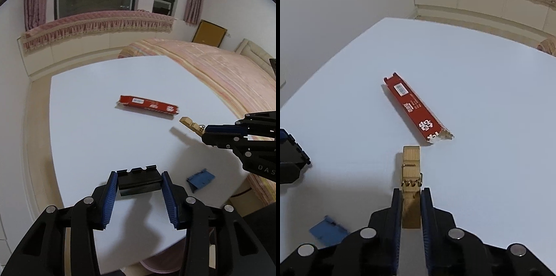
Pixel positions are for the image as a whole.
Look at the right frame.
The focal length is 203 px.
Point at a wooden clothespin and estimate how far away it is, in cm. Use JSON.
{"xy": [411, 172], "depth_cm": 13.3}
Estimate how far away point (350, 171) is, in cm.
16.0
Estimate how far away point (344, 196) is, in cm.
14.8
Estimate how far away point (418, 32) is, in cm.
28.2
